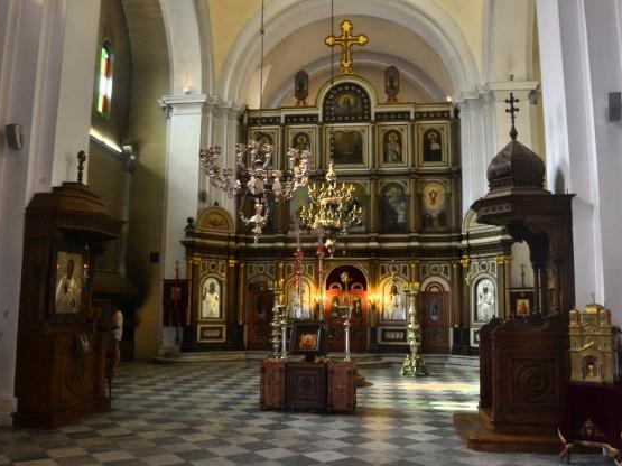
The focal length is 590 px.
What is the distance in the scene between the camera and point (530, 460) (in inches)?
228

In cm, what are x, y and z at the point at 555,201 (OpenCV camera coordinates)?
(287, -38, 691)

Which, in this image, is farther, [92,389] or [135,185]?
[135,185]

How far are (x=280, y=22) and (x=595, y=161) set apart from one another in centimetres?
1291

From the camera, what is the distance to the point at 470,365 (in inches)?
603

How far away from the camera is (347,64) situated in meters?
16.7

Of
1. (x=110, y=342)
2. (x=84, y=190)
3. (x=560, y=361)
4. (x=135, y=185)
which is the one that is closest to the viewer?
(x=560, y=361)

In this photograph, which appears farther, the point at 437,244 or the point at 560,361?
the point at 437,244

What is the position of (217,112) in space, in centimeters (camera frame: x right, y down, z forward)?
(-271, -350, 1705)

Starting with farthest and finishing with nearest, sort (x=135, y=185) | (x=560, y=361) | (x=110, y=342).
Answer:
1. (x=135, y=185)
2. (x=110, y=342)
3. (x=560, y=361)

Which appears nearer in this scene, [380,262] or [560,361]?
[560,361]

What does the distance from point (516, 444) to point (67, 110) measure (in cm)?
712

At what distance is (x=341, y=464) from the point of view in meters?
5.57

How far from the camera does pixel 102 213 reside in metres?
7.84

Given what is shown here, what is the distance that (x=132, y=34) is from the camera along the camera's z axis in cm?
1687

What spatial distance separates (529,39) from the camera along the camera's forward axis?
619 inches

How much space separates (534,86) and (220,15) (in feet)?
29.5

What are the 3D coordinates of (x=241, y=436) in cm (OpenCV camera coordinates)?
(-80, 233, 672)

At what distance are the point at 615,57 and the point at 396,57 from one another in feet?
54.8

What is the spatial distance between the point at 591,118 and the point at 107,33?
12.9 m

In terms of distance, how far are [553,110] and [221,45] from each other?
38.7 ft

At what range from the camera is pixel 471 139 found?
16.5 meters

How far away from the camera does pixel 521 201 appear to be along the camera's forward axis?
273 inches
